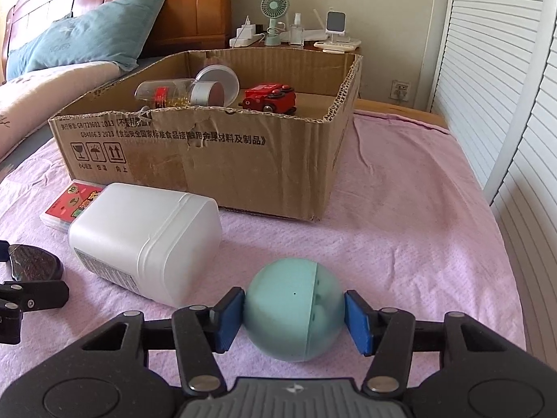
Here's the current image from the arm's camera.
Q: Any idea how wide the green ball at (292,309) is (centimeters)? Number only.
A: 4.2
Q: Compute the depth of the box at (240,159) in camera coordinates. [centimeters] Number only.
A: 17.9
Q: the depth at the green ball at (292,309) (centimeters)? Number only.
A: 11.4
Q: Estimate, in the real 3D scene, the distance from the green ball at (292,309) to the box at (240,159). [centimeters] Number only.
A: 10.3
